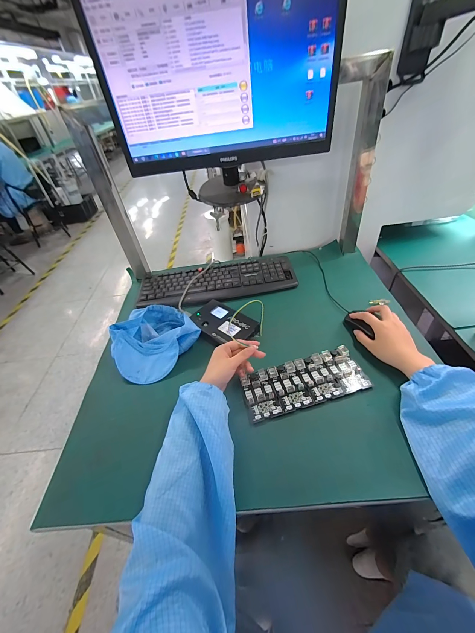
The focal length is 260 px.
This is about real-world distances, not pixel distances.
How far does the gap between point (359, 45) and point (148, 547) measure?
0.959 m

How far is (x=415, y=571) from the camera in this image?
500 mm

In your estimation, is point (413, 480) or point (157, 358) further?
point (157, 358)

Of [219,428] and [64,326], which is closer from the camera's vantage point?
[219,428]

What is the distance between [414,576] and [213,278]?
75.7 cm

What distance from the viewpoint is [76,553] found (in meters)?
0.929

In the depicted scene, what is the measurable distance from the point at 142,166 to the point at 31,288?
2228 mm

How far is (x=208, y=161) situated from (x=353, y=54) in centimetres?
40.1

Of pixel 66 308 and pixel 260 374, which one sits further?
pixel 66 308

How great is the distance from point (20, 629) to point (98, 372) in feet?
3.071

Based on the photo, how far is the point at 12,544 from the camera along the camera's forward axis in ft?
3.185

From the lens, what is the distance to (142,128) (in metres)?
0.518

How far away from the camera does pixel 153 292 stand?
723mm

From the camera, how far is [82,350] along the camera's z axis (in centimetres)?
163.5

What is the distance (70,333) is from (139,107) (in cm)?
161.2

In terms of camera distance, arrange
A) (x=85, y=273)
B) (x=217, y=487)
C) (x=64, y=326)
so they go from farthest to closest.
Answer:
(x=85, y=273) > (x=64, y=326) > (x=217, y=487)

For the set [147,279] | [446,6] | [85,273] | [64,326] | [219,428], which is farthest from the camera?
[85,273]

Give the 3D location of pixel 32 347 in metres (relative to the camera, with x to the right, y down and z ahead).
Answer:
(-1.292, 0.194, 1.652)

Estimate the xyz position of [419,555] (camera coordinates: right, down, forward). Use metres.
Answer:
(0.378, 0.496, 0.543)

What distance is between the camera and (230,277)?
2.392ft

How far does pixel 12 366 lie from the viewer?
5.053ft

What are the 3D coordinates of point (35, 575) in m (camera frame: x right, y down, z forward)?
(-0.694, 0.890, 0.898)

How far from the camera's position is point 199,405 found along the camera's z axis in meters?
0.403
